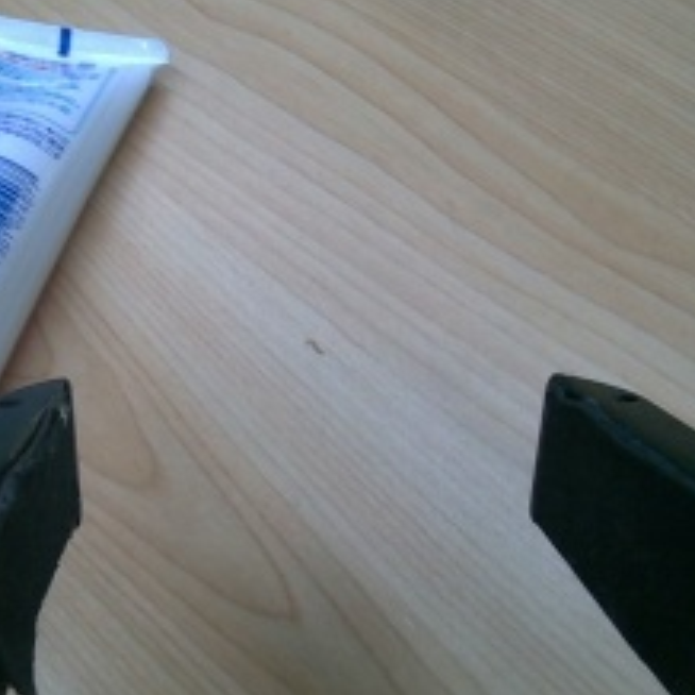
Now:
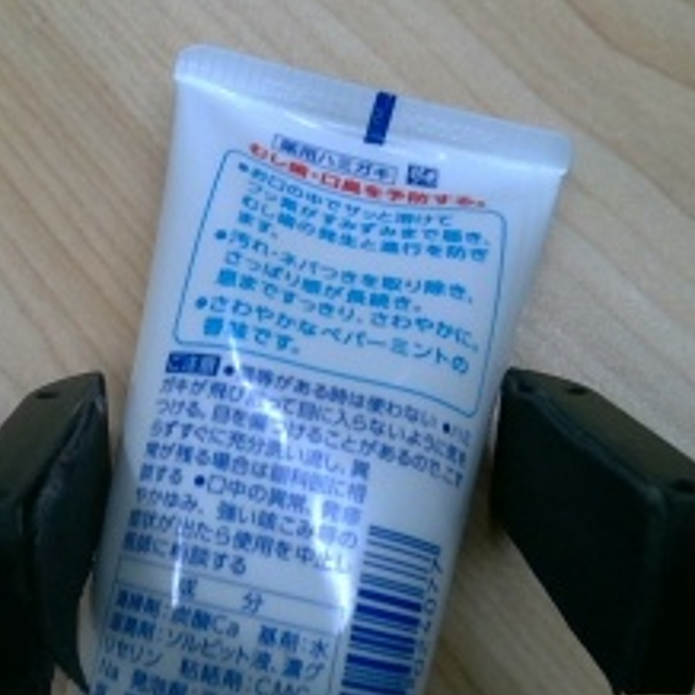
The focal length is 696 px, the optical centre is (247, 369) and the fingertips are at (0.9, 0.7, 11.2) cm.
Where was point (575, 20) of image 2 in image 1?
[191, 9]
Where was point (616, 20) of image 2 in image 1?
[215, 8]
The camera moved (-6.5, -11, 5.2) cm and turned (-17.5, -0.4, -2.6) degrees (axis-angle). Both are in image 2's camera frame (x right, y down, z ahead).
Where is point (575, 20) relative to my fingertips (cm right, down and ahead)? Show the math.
Match in image 1: (191, 9)
Lens distortion: small
Corrected for the turn = (191, 9) rotated by (17.5, 0.4, 2.6) degrees = (209, -326)
Parallax in x = 209 - 575 = -366 px
Pixels from centre = 209 - 247 = -38 px
Depth = (focal length * move right - pixels from centre * move ahead) / parallax = (696 * (-6.5) - (-38) * 5.2) / (-366) = (-4524 - (-197.6)) / (-366) = -4326.4 / (-366) = 11.8 cm
Right of the camera = (x - centre x) * depth / focal length = (575 - 247) * 11.8 / 696 = 5.6 cm
Down from the camera = (y - centre y) * depth / focal length = (20 - 369) * 11.8 / 696 = -5.9 cm
Offset = (right, down, depth) - fingertips = (5.6, -5.9, 11.8) - (0.9, 0.7, 11.2) = (4.7, -6.6, 0.6) cm
If I closed now, would that point be between the fingertips? no
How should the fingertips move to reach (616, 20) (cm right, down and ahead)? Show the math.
Match in image 1: (215, 8)
Lens distortion: small
Corrected for the turn = (215, 8) rotated by (17.5, 0.4, 2.6) degrees = (239, -326)
Parallax in x = 239 - 616 = -377 px
Pixels from centre = 239 - 247 = -8 px
Depth = (focal length * move right - pixels from centre * move ahead) / parallax = (696 * (-6.5) - (-8) * 5.2) / (-377) = (-4524 - (-41.6)) / (-377) = -4482.4 / (-377) = 11.9 cm
Right of the camera = (x - centre x) * depth / focal length = (616 - 247) * 11.9 / 696 = 6.3 cm
Down from the camera = (y - centre y) * depth / focal length = (20 - 369) * 11.9 / 696 = -6.0 cm
Offset = (right, down, depth) - fingertips = (6.3, -6.0, 11.9) - (0.9, 0.7, 11.2) = (5.4, -6.7, 0.7) cm
If I closed now, would that point be between the fingertips? no
